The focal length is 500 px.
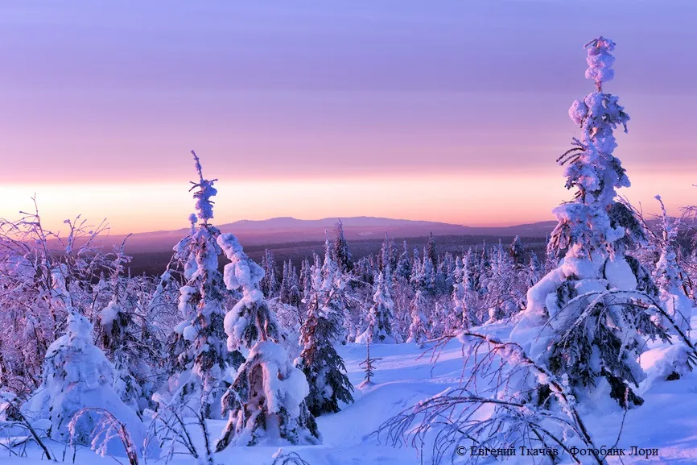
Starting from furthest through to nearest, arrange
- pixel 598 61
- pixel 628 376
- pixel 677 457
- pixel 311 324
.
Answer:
1. pixel 311 324
2. pixel 598 61
3. pixel 628 376
4. pixel 677 457

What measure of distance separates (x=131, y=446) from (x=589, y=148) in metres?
11.7

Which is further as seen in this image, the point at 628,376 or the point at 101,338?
the point at 101,338

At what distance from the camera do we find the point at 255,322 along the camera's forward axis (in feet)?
45.7

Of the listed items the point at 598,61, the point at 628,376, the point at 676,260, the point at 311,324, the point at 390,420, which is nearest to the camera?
the point at 390,420

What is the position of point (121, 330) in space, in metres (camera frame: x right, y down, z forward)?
(-8.53, 3.70, 19.02)

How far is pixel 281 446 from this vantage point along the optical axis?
14.0 meters

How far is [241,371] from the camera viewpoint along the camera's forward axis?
14273 mm

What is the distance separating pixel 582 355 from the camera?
35.2ft

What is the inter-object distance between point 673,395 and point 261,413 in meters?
10.3

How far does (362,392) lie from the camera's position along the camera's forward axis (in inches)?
1130

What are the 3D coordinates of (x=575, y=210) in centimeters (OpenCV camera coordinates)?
(495, -47, 1100)

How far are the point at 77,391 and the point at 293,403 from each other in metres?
5.92

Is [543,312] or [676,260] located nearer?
[543,312]

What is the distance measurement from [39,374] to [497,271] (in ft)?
191

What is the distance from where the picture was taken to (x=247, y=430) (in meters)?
14.4

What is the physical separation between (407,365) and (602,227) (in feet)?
88.0

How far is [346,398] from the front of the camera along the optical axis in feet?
83.9

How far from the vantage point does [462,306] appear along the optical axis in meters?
56.6

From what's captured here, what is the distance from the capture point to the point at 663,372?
11.4 m

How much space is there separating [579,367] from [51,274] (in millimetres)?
16620

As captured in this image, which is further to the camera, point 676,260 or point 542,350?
point 676,260

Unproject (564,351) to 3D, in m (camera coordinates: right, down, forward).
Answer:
(4.55, 2.51, 10.63)
